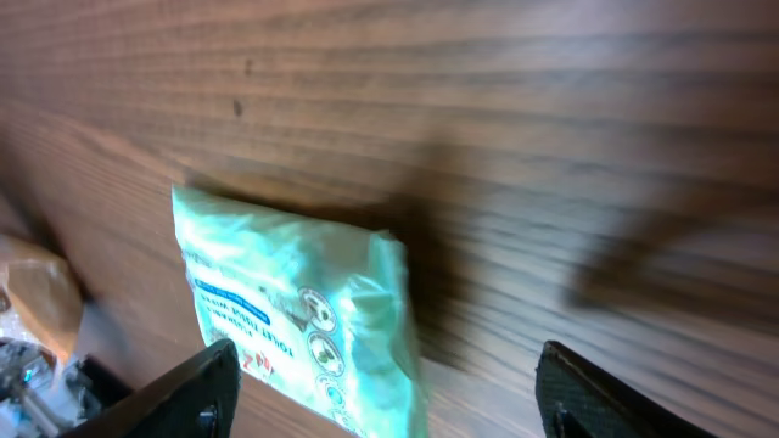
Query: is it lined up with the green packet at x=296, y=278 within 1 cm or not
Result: no
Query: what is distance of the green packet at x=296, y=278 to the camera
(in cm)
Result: 12
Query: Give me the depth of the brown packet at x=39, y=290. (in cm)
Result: 33
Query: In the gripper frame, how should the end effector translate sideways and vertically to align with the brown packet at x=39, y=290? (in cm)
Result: left: 29; down: 12
